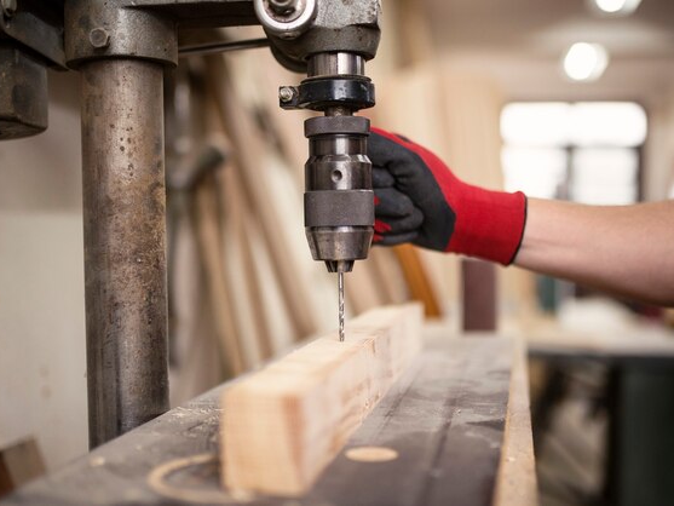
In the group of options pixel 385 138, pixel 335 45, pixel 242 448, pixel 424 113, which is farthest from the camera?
pixel 424 113

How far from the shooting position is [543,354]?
2750 millimetres

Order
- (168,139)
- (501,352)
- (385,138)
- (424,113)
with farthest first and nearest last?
1. (424,113)
2. (168,139)
3. (501,352)
4. (385,138)

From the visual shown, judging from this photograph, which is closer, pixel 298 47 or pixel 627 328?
pixel 298 47

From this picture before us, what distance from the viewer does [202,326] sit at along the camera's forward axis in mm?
2079

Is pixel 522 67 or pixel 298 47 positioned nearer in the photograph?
pixel 298 47

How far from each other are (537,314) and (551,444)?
122 cm

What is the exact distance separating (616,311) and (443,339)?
8.57ft

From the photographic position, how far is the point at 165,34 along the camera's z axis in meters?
0.80

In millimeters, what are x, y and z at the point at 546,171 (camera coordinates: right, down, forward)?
(2864, -1117, 10004)

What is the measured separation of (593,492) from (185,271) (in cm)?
246

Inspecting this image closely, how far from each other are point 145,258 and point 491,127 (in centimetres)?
266

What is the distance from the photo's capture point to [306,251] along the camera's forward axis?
2.56 metres

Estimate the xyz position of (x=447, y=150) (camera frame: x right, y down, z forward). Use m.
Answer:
(0.46, -0.43, 3.08)

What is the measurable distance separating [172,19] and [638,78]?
9575 millimetres

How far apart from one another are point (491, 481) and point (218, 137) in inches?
56.9

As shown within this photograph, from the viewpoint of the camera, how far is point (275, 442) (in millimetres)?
574

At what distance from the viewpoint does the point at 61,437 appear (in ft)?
3.80

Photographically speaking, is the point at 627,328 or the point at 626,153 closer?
the point at 627,328

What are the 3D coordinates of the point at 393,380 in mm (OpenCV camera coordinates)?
(77, 172, 989)

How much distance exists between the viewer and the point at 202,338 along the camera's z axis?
6.83 feet

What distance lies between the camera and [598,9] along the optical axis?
187 inches

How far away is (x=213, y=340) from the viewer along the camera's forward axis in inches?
83.2
